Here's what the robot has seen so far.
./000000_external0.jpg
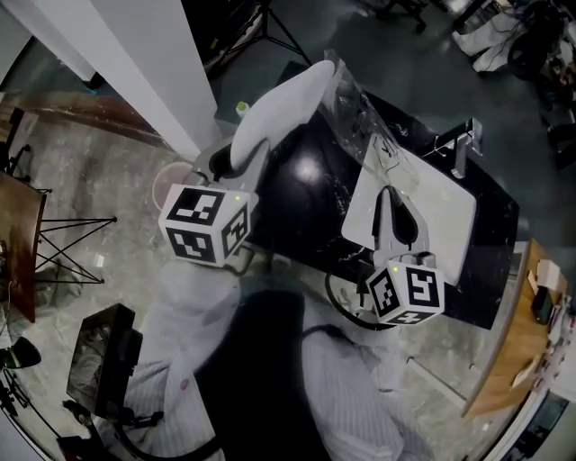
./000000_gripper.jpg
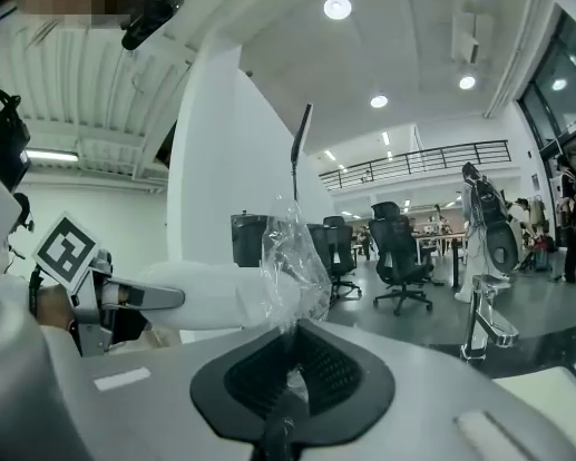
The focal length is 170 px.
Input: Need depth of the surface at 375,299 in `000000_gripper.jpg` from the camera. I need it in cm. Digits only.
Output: 177
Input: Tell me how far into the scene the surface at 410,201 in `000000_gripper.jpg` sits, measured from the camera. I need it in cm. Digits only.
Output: 526
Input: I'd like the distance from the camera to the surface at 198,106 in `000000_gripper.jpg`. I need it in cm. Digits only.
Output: 66
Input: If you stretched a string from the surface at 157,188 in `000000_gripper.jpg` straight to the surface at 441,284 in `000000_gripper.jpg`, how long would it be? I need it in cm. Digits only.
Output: 556
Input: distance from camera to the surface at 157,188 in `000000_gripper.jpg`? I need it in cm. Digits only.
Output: 315
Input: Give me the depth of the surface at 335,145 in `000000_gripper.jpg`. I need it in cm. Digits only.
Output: 691
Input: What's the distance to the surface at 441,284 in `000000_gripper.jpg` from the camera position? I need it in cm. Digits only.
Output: 188
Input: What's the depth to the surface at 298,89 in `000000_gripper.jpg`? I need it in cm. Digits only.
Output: 423
